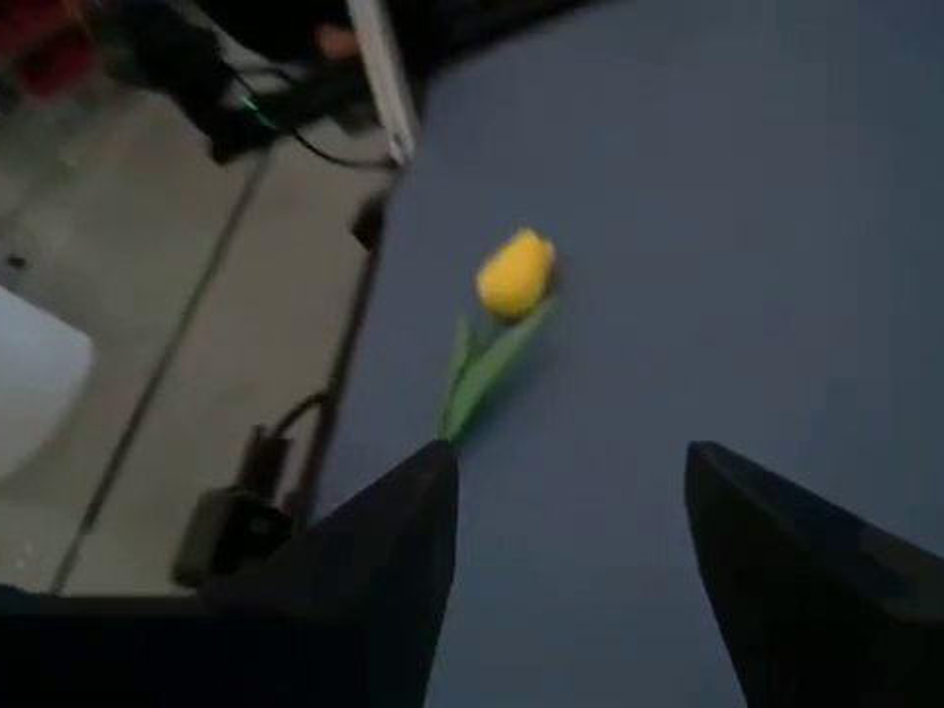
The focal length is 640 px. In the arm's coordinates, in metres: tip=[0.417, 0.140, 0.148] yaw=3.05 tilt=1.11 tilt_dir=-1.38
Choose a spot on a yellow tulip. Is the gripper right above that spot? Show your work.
Yellow tulip: at (512, 274)
Going straight down, the gripper lands at: (766, 662)
Gap right in the image ~ -0.076 m
Gap up in the image ~ 0.188 m
Image right, in the arm's axes = (cos(yaw), sin(yaw)) = (cos(3.05), sin(3.05)) = (-0.996, 0.091)
Image up, in the arm's axes = (-sin(yaw), cos(yaw)) = (-0.091, -0.996)
Move = gap right * image right + gap up * image up = -0.076 * (-0.996, 0.091) + 0.188 * (-0.091, -0.996) = (0.059, -0.194) m
Goal = tip + move = (0.417, 0.140) + (0.059, -0.194) = (0.476, -0.054) m
Length of the move = sqrt(0.059**2 + (-0.194)**2) = 0.203 m
Lined up (within 0.02 m)? 0.203 >= 0.02, so no
